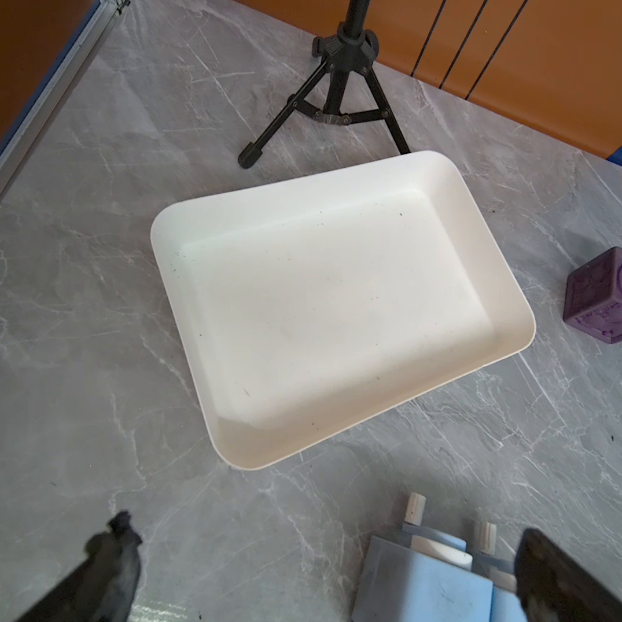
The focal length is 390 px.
Does a rightward nudge carry the dark purple block seen at (615, 306) toward the centre or away from the centre of the image? -> away from the centre
If the image were rotated a full 360 degrees, which side would the dark purple block seen at (615, 306) be on, left or right? -> right
